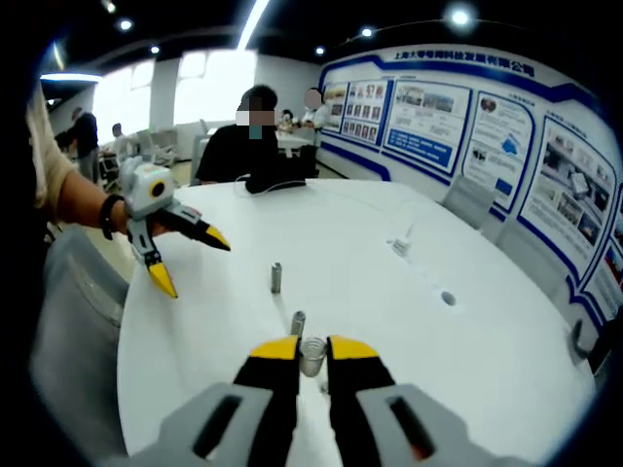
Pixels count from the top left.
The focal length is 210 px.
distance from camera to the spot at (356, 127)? approximately 298.5 cm
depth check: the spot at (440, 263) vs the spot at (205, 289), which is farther the spot at (440, 263)
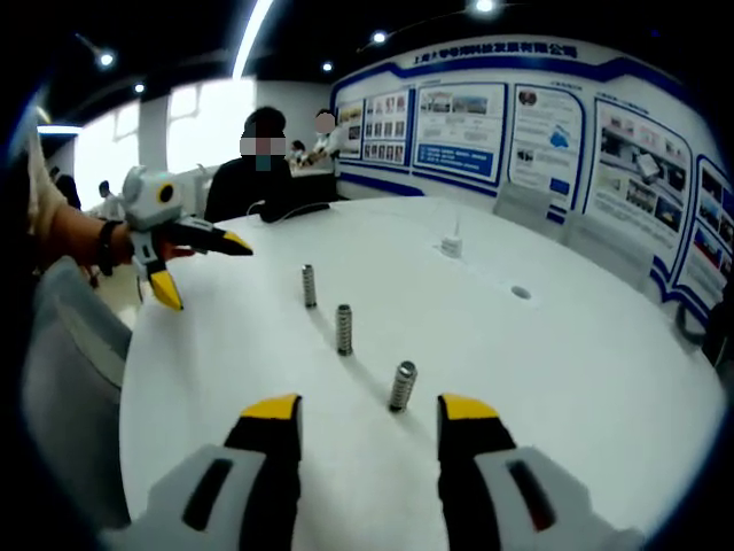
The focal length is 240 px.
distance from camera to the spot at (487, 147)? approximately 179.8 cm
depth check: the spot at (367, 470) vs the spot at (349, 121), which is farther the spot at (349, 121)
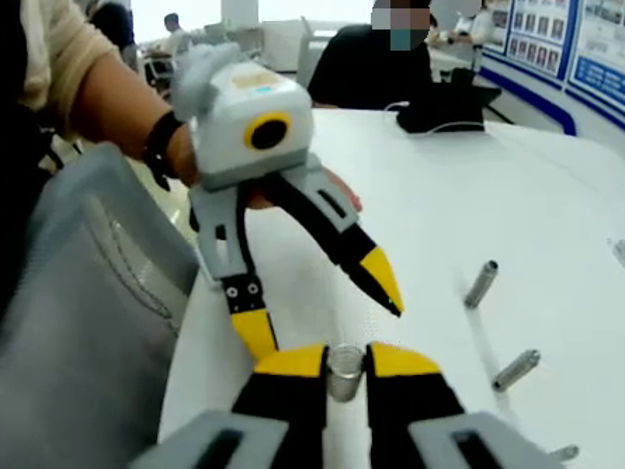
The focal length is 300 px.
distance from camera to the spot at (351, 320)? approximately 25.3 cm
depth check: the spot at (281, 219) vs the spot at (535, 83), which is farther the spot at (535, 83)
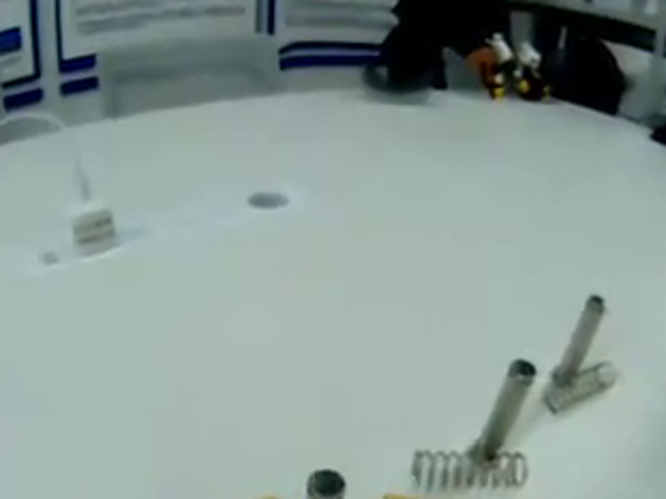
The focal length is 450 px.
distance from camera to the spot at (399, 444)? approximately 19.8 cm
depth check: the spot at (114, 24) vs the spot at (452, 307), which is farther the spot at (114, 24)
